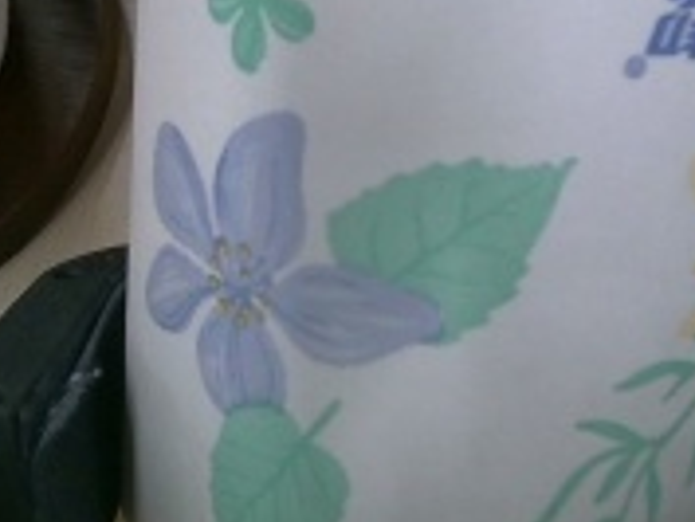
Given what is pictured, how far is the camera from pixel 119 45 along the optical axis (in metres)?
0.16

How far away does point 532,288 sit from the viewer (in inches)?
1.97

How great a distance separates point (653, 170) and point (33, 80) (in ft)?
0.42

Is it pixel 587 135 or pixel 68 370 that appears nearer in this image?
pixel 587 135

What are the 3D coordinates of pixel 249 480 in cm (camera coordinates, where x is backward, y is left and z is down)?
(-5.9, 0.7, 1.5)

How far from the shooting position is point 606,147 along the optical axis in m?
0.05

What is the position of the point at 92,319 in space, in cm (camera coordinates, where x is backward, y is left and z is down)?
(-7.5, 2.3, 0.5)

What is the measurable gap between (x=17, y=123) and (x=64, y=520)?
0.325 ft

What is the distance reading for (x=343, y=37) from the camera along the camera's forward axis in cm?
4.7

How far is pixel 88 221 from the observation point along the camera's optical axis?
0.16m

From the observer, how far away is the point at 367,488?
5.5 centimetres

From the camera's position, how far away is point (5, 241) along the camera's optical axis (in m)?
0.15

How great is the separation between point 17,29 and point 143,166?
109 mm

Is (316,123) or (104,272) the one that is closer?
(316,123)

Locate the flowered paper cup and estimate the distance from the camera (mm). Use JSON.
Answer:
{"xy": [437, 229], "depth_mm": 49}

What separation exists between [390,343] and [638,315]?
0.050 feet

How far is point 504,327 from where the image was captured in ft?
0.17

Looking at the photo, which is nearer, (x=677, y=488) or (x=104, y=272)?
(x=677, y=488)
